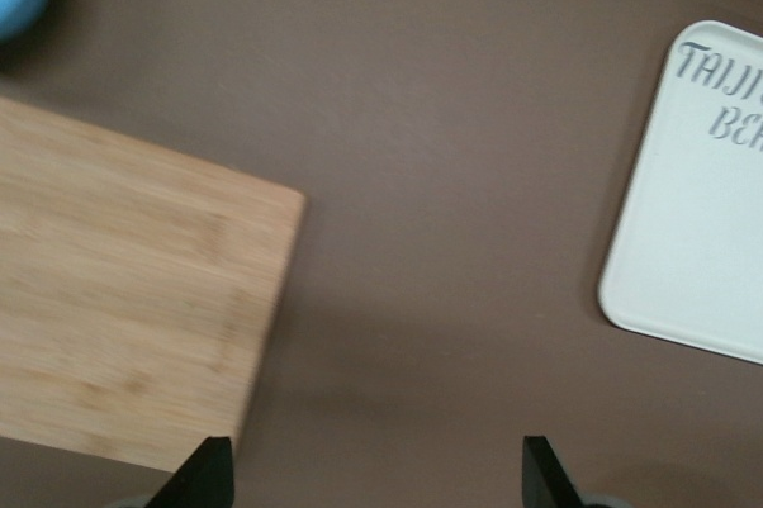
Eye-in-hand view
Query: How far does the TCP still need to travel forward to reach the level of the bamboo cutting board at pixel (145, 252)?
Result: 20.1 cm
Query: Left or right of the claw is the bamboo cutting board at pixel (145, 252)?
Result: Left
